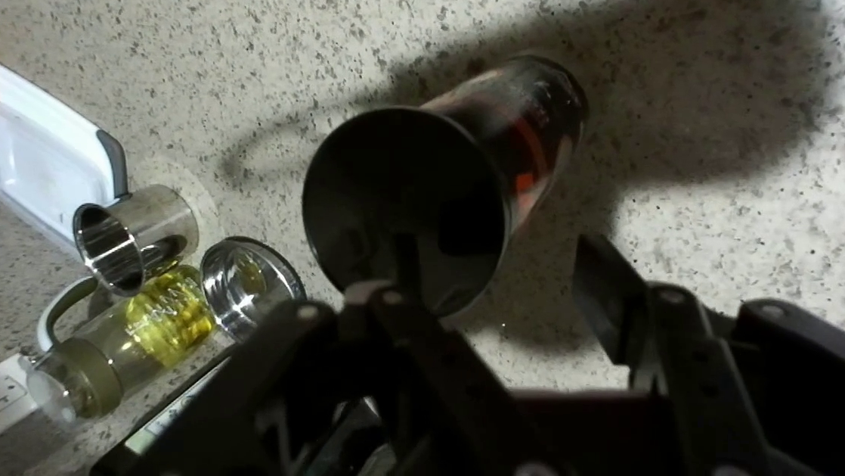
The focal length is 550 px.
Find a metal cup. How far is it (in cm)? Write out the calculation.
Pixel: (135, 234)
Endpoints: (87, 266), (179, 196)
Size in the image = √((179 − 87)² + (266 − 196)²) = 116 px
Real size ≈ 11.8 cm
Depth = focal length × real size ÷ size in the image = 550 × 11.8 ÷ 116 = 55.9 cm
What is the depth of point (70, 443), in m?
0.531
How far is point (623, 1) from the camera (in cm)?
33.5
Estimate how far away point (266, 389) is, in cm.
9.4
